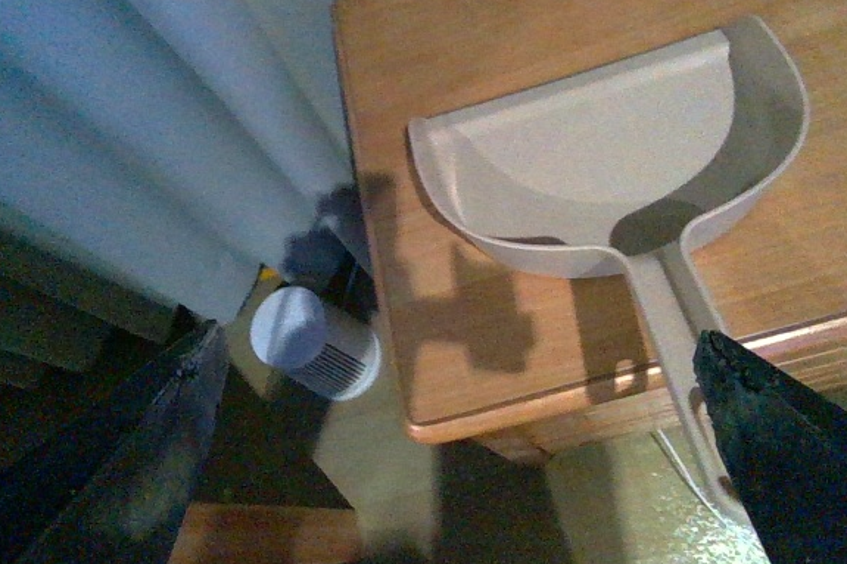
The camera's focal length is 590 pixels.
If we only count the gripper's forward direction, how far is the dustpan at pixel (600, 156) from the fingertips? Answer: Approximately 28 centimetres.
